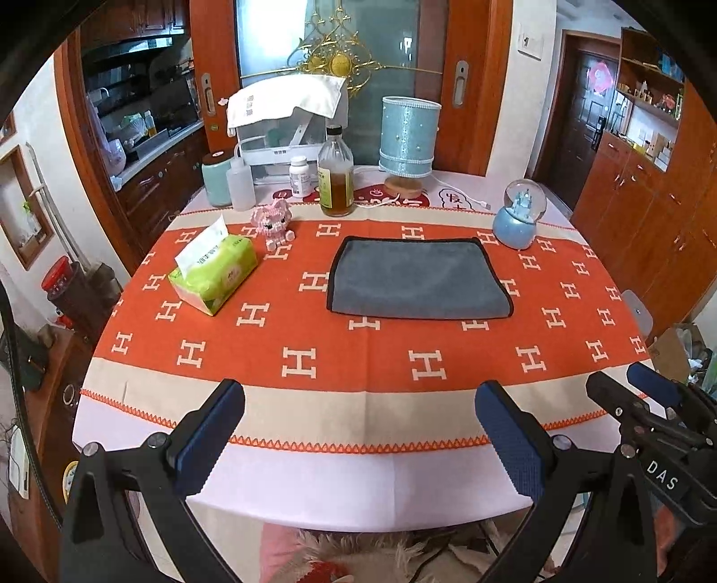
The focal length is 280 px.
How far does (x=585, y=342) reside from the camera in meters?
0.374

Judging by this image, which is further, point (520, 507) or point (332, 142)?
point (332, 142)

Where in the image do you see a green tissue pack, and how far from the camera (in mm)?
[215, 276], 385 mm

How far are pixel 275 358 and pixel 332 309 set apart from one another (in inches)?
4.24

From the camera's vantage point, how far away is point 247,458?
27.4 cm

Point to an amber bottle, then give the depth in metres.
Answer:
(335, 180), 0.512 metres

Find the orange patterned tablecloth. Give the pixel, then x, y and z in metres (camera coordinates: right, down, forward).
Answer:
[314,341], at (-0.060, 0.053, 0.383)

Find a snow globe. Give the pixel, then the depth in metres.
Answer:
[520, 215], 0.487 metres

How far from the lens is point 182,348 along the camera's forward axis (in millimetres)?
366

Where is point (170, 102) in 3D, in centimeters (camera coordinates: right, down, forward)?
(-137.9, -148.2, 126.0)

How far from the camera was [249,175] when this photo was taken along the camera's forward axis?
0.570 m

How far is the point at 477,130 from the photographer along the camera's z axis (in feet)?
2.236

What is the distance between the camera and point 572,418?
0.956 ft

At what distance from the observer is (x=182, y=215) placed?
2.035 feet

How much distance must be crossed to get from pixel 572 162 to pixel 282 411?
137.08 inches

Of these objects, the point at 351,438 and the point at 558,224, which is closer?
the point at 351,438

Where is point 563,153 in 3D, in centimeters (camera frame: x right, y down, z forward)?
(240.4, -174.9, 215.8)

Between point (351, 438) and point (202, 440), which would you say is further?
point (351, 438)

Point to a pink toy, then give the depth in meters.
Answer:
(274,222), 0.482 meters

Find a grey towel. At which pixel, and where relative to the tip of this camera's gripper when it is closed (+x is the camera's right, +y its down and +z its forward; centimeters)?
[417,278], offset (10.0, -7.6, 31.8)

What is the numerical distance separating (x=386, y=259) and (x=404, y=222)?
0.146m

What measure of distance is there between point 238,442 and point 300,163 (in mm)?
584

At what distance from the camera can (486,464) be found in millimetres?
269
